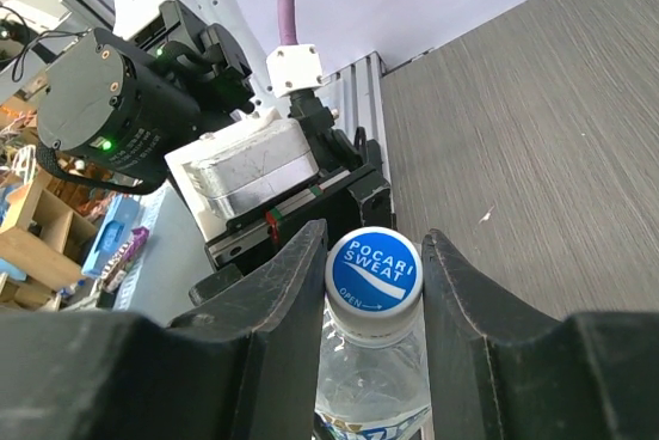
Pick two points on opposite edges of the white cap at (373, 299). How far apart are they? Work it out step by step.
Real size ≈ 3.4 cm
Edges: (373, 227), (373, 344)
Size in the image = 344 − 227 = 117 px
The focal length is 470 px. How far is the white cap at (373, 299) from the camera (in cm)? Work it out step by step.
Distance from the camera = focal length × real size / size in the image = 470 × 3.4 / 117 = 13.7 cm
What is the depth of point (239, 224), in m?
0.214
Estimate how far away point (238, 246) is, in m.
0.214
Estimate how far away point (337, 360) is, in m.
0.148
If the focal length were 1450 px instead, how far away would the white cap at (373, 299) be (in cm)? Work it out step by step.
Distance from the camera = focal length × real size / size in the image = 1450 × 3.4 / 117 = 42.1 cm
